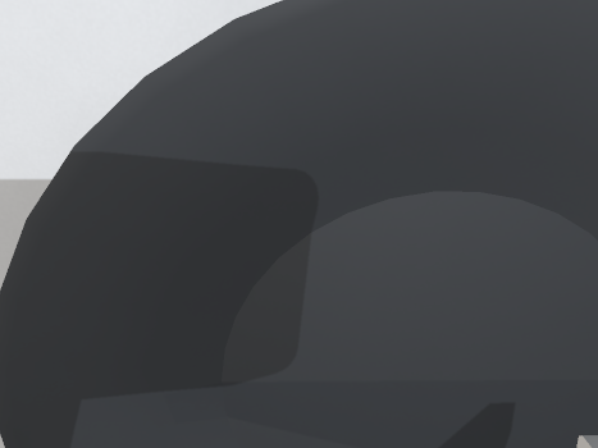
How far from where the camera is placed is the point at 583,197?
0.298ft

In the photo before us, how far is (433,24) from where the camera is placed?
7.1 centimetres

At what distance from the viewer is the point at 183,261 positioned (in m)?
0.097

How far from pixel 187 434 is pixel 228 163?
0.068m

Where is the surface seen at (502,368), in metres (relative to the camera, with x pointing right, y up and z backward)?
(0.047, -0.033, -0.109)

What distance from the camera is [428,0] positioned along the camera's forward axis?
0.223 feet

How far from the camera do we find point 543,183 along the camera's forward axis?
9.1 cm

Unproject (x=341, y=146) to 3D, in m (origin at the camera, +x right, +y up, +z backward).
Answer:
(0.008, 0.013, -0.087)

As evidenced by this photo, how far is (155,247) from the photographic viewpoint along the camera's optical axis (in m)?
0.093

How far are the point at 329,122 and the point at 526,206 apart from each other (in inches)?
1.72

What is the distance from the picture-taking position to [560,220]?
3.75 inches

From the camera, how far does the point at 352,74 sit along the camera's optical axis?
3.02 inches
